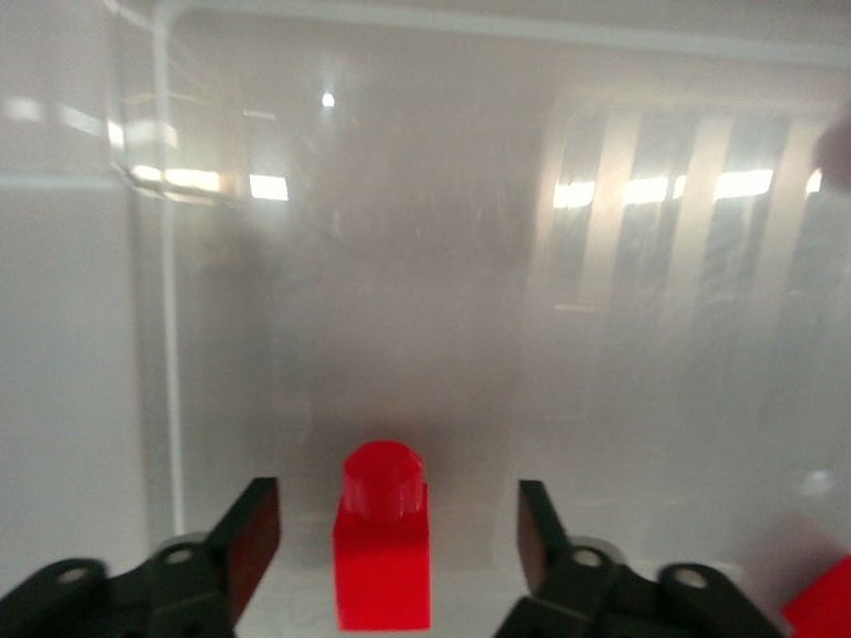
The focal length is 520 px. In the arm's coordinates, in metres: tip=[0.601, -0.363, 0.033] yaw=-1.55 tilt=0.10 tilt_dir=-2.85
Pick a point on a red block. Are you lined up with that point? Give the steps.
Red block: at (384, 558)
Going straight down, the gripper lands at: (397, 519)
Gap right in the picture ≈ -0.004 m
Gap up in the picture ≈ -0.009 m
Picture right, in the arm's axes = (cos(yaw), sin(yaw)) = (cos(-1.55), sin(-1.55)) = (0.021, -1.000)
Picture up, in the arm's axes = (-sin(yaw), cos(yaw)) = (1.000, 0.021)
Move = gap right × picture right + gap up × picture up = -0.004 × (0.021, -1.000) + (-0.009) × (1.000, 0.021) = (-0.009, 0.004) m
Target = tip + move = (0.601, -0.363) + (-0.009, 0.004) = (0.592, -0.359) m
Distance to move = √((-0.009)² + 0.004²) = 0.010 m
Lined up (within 0.02 m)? 0.010 < 0.02, so yes
